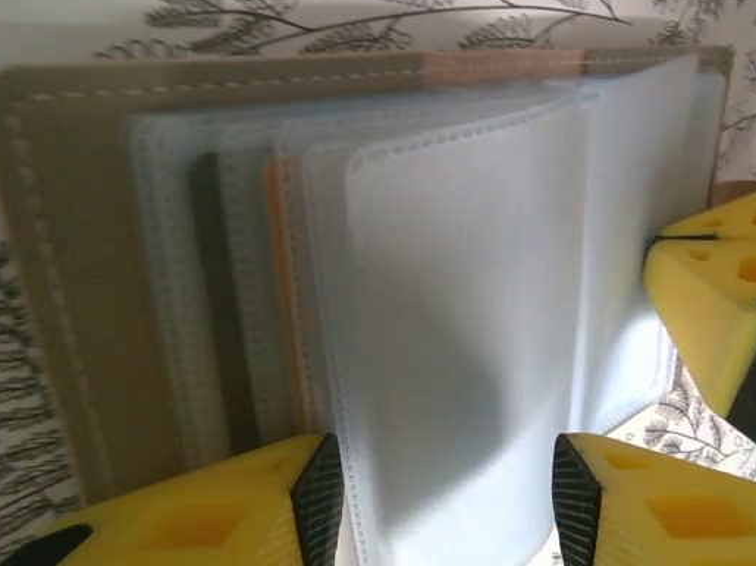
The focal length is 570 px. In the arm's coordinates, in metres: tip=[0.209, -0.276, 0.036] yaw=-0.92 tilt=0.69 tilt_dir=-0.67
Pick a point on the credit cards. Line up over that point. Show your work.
Credit cards: at (282, 261)
Going straight down, the gripper lands at: (415, 434)
Offset right in the picture ≈ -0.020 m
Offset up in the picture ≈ 0.035 m
Picture right, in the arm's axes = (cos(yaw), sin(yaw)) = (cos(-0.92), sin(-0.92)) = (0.606, -0.796)
Picture up, in the arm's axes = (-sin(yaw), cos(yaw)) = (0.796, 0.606)
Move = offset right × picture right + offset up × picture up = -0.020 × (0.606, -0.796) + 0.035 × (0.796, 0.606) = (0.016, 0.037) m
New position = tip + move = (0.209, -0.276) + (0.016, 0.037) = (0.225, -0.239) m
Length of the move = √(0.016² + 0.037²) = 0.040 m
Lined up before moving (within 0.02 m)? 0.040 ≥ 0.02, so no
